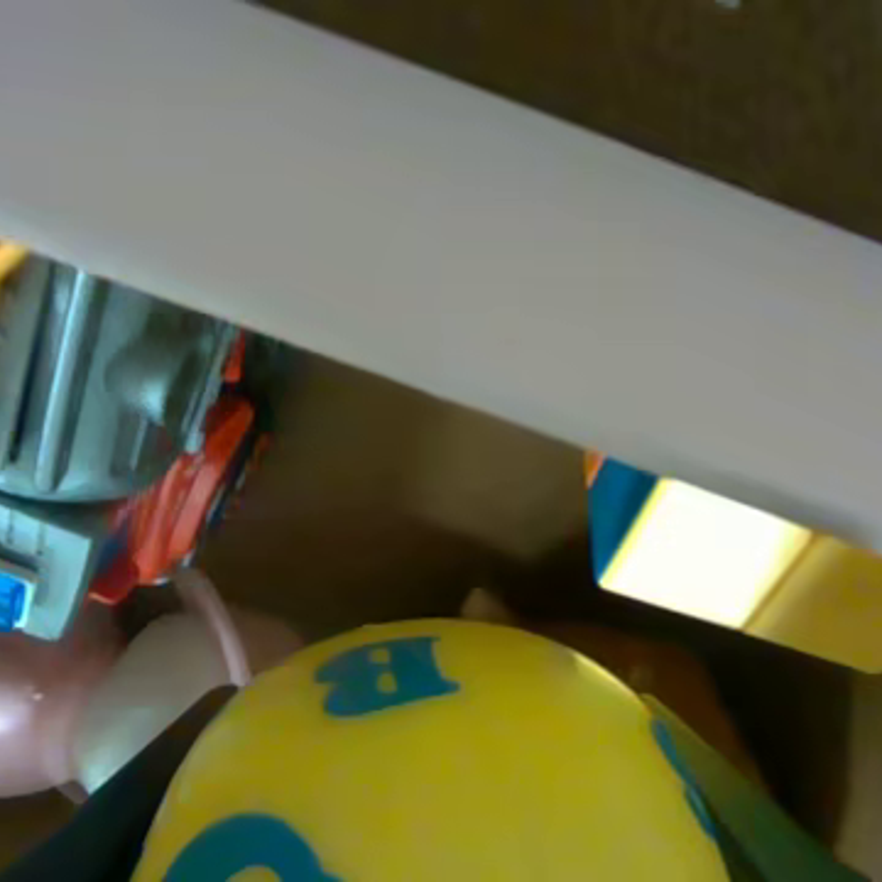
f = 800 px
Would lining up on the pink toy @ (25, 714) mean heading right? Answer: no
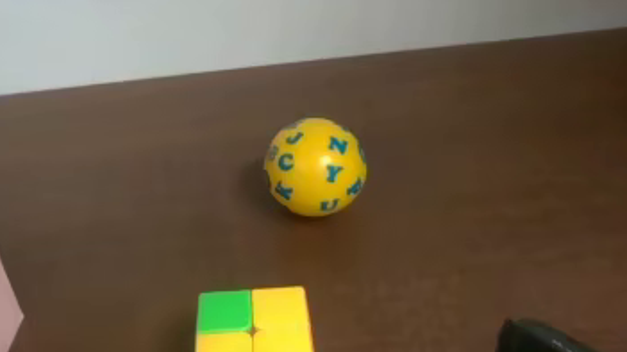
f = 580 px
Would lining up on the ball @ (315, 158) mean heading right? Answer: yes
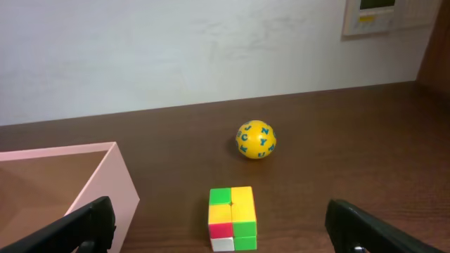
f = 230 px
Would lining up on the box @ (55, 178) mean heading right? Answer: no
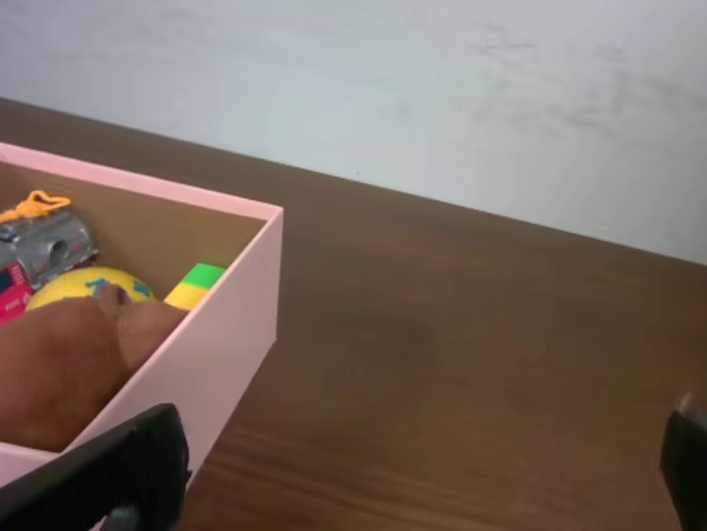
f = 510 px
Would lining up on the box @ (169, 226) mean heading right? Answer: no
